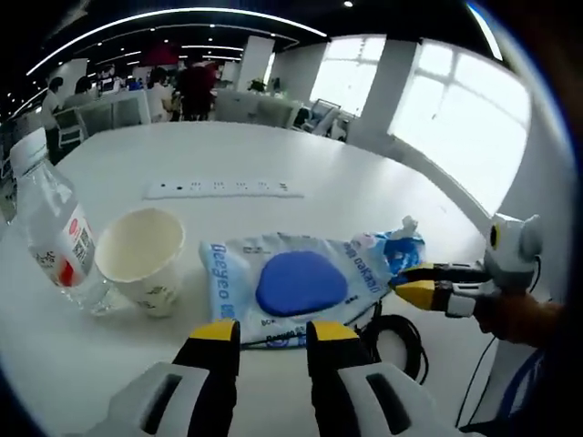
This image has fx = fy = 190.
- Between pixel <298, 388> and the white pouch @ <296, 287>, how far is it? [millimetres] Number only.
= 105
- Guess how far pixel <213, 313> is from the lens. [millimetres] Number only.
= 153
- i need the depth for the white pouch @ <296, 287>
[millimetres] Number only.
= 195
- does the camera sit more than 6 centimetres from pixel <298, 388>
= Yep
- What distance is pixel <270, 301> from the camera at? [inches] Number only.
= 6.8
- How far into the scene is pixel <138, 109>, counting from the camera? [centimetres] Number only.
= 53.6
